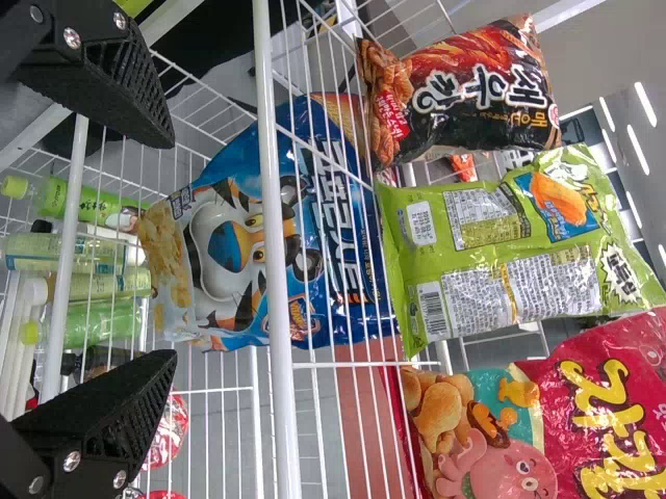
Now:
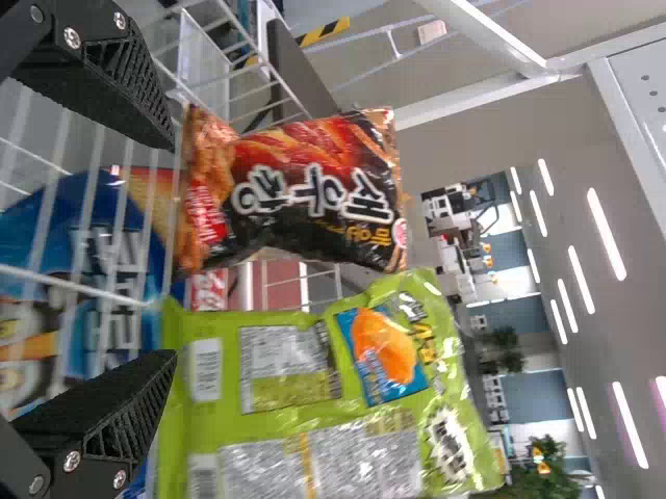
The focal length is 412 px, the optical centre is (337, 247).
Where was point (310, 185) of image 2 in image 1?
[478, 82]
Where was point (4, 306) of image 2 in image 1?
[250, 205]
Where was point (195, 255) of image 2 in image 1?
[389, 150]
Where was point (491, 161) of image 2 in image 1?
[586, 91]
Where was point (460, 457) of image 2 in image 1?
[630, 283]
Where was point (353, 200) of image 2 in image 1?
[514, 90]
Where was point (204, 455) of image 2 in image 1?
[429, 283]
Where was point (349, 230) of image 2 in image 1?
[512, 116]
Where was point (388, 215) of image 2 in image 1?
[543, 101]
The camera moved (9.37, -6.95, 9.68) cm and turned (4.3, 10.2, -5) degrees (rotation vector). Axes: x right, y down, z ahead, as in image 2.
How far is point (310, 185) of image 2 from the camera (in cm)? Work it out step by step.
Match in image 1: (478, 82)
Lens distortion: small
With the camera's turn undone = (478, 82) rotated by (-4.3, -10.2, 5) degrees = (409, 132)
Disparity in x = 409 - 310 = 99 px
Pixels from centre = 409 - 337 = 72 px
Depth = (focal length · move right - pixels from centre · move ahead) / disparity = (412 · 9.37 - 72 · 9.68) / 99 = (3860.44 - 696.96) / 99 = 3163.48 / 99 = 32.0 cm
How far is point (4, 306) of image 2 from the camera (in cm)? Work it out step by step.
Match in image 1: (250, 205)
Lens distortion: small
With the camera's turn undone = (250, 205) rotated by (-4.3, -10.2, 5) degrees = (173, 224)
Disparity in x = 173 - 4 = 169 px
Pixels from centre = 173 - 337 = -164 px
Depth = (focal length · move right - pixels from centre · move ahead) / disparity = (412 · 9.37 - (-164) · 9.68) / 169 = (3860.44 - (-1587.52)) / 169 = 5447.96 / 169 = 32.2 cm
